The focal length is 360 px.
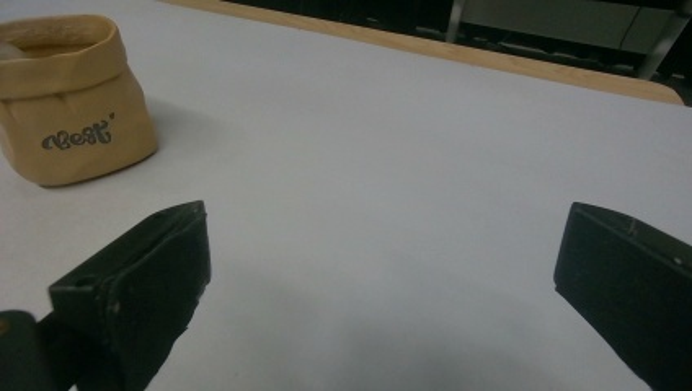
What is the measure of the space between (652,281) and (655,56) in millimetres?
1754

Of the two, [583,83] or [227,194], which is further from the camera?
[583,83]

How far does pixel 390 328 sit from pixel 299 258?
5.8 centimetres

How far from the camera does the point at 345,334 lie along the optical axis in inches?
6.15

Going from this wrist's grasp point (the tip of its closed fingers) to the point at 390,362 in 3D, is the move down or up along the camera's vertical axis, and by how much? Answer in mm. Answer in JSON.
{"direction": "down", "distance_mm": 64}

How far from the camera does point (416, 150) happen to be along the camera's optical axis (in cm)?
25.2

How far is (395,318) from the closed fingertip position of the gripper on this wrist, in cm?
7.2

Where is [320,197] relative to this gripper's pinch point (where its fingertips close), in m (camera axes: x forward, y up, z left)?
(0.104, 0.005, 0.024)

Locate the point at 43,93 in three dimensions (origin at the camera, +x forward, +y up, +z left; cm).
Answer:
(18.0, 5.2, 15.4)

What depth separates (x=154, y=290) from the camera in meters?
0.06

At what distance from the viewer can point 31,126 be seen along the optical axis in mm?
187

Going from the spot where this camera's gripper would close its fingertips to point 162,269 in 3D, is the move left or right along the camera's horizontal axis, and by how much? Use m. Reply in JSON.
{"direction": "left", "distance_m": 0.043}

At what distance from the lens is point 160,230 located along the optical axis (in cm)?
6.9

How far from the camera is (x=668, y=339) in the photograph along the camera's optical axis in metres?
0.06

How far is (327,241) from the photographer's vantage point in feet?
0.63

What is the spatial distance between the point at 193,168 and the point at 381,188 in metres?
0.12

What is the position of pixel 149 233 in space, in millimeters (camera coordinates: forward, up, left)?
(68, -7, 38)

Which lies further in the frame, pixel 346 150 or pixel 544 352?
pixel 346 150

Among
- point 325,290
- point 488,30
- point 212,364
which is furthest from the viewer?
point 488,30

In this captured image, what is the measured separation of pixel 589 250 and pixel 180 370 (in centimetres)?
15.0

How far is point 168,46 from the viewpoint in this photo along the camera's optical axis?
1.220 ft

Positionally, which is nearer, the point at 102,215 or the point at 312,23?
the point at 102,215

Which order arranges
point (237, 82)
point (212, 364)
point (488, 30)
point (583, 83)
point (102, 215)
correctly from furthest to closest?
1. point (488, 30)
2. point (583, 83)
3. point (237, 82)
4. point (102, 215)
5. point (212, 364)

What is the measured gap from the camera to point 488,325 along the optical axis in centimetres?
16.1

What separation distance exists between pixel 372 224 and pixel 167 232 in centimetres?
14.2

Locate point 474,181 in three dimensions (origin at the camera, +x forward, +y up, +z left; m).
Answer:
(0.230, 0.009, -0.083)

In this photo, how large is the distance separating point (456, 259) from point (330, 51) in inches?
10.73
